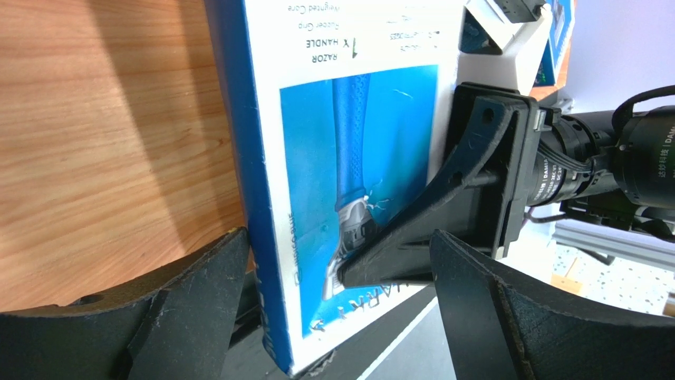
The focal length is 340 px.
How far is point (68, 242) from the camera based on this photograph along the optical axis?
0.455ft

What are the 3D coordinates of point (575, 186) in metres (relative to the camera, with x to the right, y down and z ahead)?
(0.140, -0.004, 0.203)

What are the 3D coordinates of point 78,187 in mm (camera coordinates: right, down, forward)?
(-107, -3, 137)

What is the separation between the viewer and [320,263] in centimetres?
15.9

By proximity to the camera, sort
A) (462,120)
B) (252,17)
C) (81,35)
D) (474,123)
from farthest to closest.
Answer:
(462,120) > (474,123) > (81,35) > (252,17)

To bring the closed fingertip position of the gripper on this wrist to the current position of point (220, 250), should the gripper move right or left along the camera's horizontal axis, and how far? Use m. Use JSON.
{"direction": "left", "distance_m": 0.039}

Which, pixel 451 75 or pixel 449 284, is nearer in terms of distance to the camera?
pixel 449 284

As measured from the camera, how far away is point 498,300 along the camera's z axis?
8.4 cm

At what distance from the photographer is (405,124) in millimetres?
166

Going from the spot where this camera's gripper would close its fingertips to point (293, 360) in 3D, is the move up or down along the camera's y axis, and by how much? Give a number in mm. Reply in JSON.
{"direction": "down", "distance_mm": 63}

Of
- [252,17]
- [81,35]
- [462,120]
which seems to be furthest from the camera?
[462,120]

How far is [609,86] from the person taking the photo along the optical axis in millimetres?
631

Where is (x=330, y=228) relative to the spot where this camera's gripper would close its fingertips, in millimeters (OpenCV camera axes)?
(-4, -3, 7)

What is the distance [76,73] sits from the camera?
0.425 ft

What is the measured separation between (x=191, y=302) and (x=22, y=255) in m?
0.09

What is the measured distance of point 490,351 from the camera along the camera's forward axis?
8.9cm

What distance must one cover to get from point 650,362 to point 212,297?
3.97 inches

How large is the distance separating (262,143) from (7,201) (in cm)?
9.6

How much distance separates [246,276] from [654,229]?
10.91 inches

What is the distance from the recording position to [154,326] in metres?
0.07

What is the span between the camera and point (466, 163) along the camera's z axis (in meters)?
0.16

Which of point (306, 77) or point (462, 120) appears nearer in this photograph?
point (306, 77)

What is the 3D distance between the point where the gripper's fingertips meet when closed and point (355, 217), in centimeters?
1.8

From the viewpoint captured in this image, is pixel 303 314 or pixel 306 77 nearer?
pixel 306 77

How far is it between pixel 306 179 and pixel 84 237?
0.10m

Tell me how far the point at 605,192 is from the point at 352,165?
20.0 centimetres

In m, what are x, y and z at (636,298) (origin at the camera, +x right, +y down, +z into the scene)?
(1.763, 0.628, 2.026)
